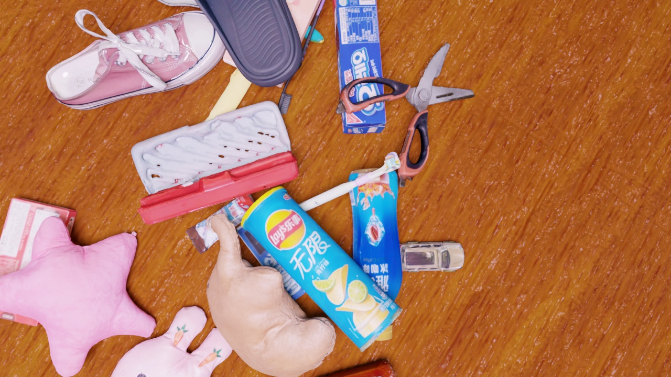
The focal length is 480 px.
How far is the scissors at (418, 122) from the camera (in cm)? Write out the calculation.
Opposite edges: (447, 43), (400, 186)
Physical size parallel to the image plane ≈ 19.4 cm
Size in the image = √((447 - 400)² + (186 - 43)²) = 151 px
Distance = focal length · physical size / size in the image = 480 · 19.4 / 151 = 61.7 cm
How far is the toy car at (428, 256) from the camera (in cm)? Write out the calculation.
Opposite edges: (400, 256), (464, 256)
Physical size parallel to the image plane ≈ 8.5 cm
Size in the image = 464 - 400 = 64 px
Distance = focal length · physical size / size in the image = 480 · 8.5 / 64 = 63.8 cm
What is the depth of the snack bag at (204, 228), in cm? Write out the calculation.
Opposite edges: (191, 240), (253, 200)
Physical size parallel to the image plane ≈ 9.7 cm
Size in the image = √((253 - 191)² + (240 - 200)²) = 74 px
Distance = focal length · physical size / size in the image = 480 · 9.7 / 74 = 62.9 cm
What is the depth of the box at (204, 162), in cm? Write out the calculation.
Opposite edges: (142, 182), (289, 136)
Physical size parallel to the image plane ≈ 19.3 cm
Size in the image = √((289 - 142)² + (182 - 136)²) = 154 px
Distance = focal length · physical size / size in the image = 480 · 19.3 / 154 = 60.2 cm
